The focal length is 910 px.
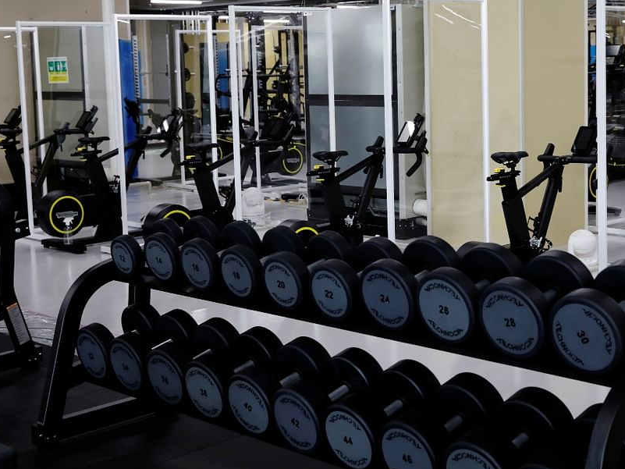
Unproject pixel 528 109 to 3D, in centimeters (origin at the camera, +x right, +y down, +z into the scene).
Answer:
(153, -88, 638)

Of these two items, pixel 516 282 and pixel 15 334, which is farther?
pixel 15 334

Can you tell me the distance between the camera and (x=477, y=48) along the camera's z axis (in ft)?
18.8

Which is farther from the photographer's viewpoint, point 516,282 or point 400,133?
point 400,133

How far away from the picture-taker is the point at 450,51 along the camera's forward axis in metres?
6.02

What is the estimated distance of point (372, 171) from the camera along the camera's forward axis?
6.48 m

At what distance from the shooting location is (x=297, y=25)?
26.4 feet

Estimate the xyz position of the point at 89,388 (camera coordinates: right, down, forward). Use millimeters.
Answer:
(-999, 690, 4172)

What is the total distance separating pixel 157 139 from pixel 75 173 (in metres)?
1.20

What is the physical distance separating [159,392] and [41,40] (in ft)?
19.8

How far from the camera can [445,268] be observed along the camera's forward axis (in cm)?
237

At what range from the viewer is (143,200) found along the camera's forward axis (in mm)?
7855

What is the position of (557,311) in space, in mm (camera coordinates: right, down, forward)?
(573, 181, 2106)

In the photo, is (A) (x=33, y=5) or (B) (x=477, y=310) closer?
(B) (x=477, y=310)

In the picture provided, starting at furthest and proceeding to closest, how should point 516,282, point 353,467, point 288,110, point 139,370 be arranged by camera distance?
point 288,110 → point 139,370 → point 353,467 → point 516,282

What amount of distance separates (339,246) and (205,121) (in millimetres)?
5807

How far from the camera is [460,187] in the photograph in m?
6.19

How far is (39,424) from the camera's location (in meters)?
3.49

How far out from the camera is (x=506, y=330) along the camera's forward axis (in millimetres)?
2221

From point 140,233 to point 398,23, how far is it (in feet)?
8.59

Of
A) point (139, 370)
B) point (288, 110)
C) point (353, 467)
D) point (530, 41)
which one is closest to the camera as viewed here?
point (353, 467)

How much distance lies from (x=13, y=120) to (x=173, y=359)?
5.77 m

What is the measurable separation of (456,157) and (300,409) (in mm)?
3759
